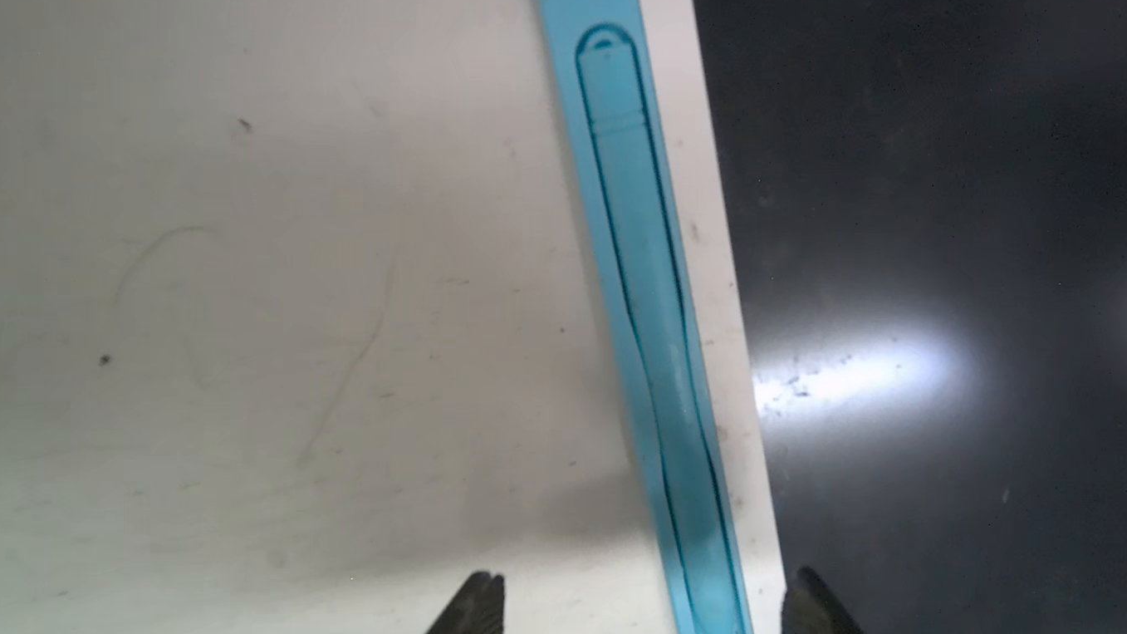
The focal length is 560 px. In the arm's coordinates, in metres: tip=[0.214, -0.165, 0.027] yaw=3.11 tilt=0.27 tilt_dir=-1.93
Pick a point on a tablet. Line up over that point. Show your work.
Tablet: at (1034, 54)
Going straight down, the gripper lands at: (637, 517)
Gap right in the image ≈ 0.072 m
Gap up in the image ≈ 0.085 m
Image right, in the arm's axes = (cos(yaw), sin(yaw)) = (cos(3.11), sin(3.11)) = (-1.000, 0.032)
Image up, in the arm's axes = (-sin(yaw), cos(yaw)) = (-0.032, -1.000)
Move = gap right × image right + gap up × image up = 0.072 × (-1.000, 0.032) + 0.085 × (-0.032, -1.000) = (-0.075, -0.083) m
Target = tip + move = (0.214, -0.165) + (-0.075, -0.083) = (0.139, -0.248) m
Distance to move = √((-0.075)² + (-0.083)²) = 0.112 m
Lined up before the move (within 0.02 m)? 0.112 ≥ 0.02, so no
